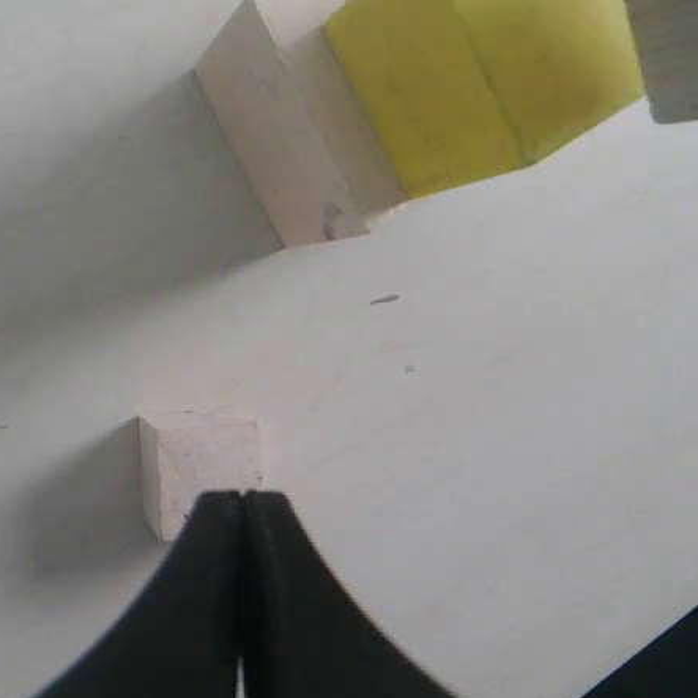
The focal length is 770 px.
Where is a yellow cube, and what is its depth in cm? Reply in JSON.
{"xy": [473, 87], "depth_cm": 19.1}
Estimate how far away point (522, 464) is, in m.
0.355
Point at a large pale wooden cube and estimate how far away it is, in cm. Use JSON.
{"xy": [193, 452], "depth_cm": 27.3}
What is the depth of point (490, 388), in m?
0.348
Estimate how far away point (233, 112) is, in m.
0.289
